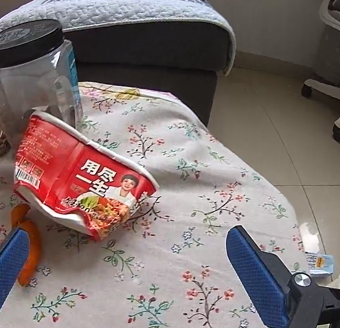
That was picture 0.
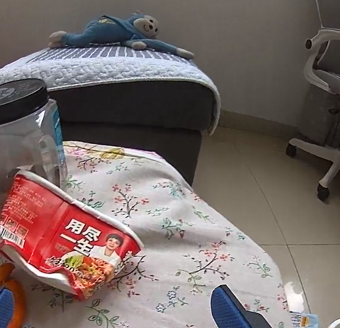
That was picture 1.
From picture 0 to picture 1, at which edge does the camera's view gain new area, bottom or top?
top
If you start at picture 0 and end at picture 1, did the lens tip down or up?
up
